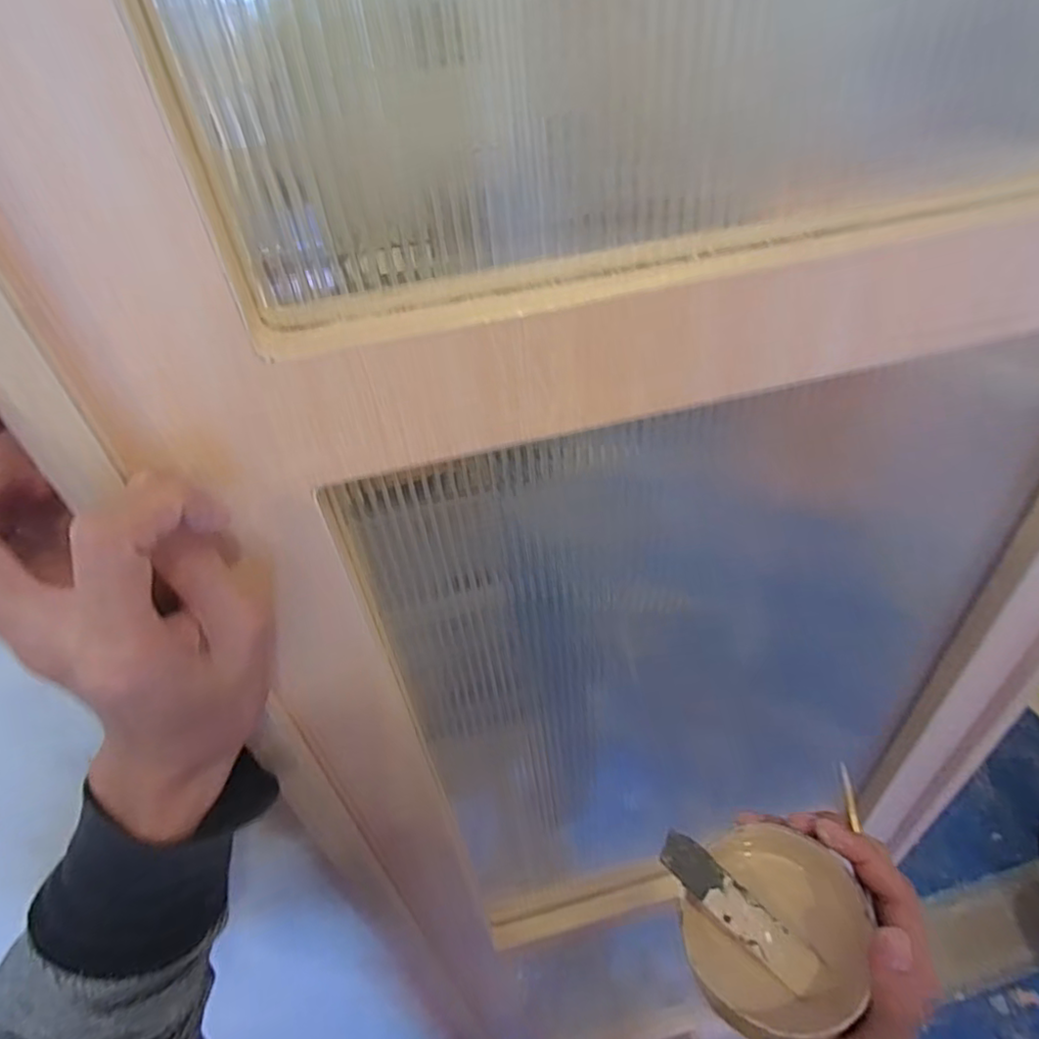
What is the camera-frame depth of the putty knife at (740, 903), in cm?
30.8
